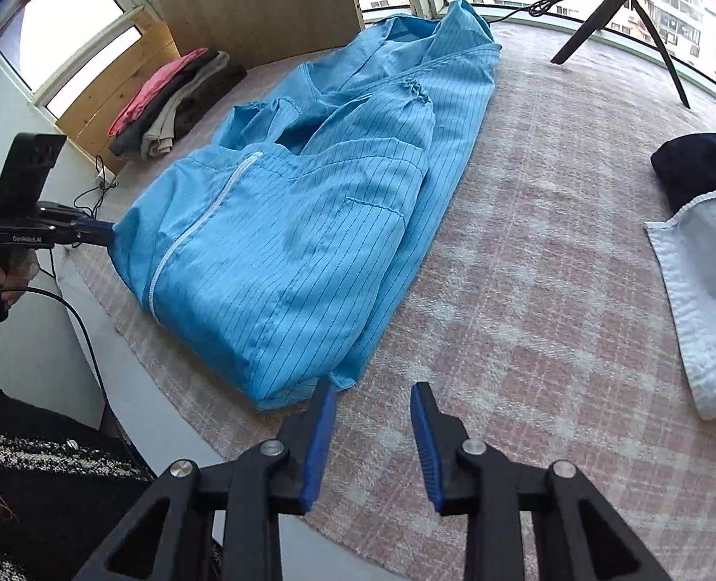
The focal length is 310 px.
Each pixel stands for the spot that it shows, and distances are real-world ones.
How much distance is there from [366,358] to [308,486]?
114 millimetres

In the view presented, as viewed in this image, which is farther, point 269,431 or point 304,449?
point 269,431

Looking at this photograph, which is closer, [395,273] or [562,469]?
[562,469]

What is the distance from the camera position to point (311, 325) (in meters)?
0.166

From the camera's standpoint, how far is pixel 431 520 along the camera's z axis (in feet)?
0.443

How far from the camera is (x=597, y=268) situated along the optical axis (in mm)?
161

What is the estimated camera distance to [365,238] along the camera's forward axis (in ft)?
0.578

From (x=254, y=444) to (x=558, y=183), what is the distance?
0.995 ft

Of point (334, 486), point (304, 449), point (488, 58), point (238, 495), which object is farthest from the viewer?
point (488, 58)

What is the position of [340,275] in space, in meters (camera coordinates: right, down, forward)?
(-0.009, -0.008, 0.170)

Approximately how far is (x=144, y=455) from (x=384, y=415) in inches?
9.53

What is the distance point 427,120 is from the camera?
0.725 ft

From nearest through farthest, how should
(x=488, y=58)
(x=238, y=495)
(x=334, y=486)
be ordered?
(x=238, y=495)
(x=334, y=486)
(x=488, y=58)

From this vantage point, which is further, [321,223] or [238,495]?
[321,223]

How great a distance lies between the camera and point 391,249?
18.1 centimetres

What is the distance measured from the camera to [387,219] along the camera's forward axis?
0.593 feet

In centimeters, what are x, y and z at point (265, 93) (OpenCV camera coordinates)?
(-16.3, -34.4, 43.7)

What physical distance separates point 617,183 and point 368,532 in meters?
0.322

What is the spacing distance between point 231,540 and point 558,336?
187 mm

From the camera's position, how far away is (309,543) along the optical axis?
14.7 centimetres

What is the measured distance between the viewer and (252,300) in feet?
0.547

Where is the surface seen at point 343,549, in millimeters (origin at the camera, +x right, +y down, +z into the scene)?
(-11, 160, 140)

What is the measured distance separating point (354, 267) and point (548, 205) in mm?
154
